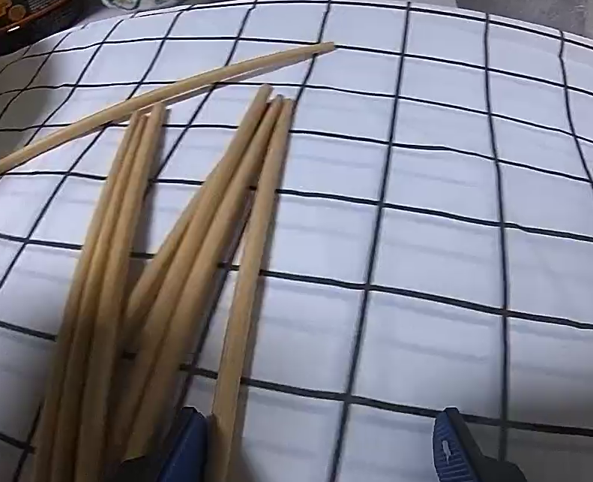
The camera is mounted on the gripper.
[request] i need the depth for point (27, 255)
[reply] 6.6 in
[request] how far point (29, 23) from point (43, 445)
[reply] 13.9 in
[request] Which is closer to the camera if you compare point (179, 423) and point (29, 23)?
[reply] Point (179, 423)
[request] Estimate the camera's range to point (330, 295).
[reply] 5.8 in
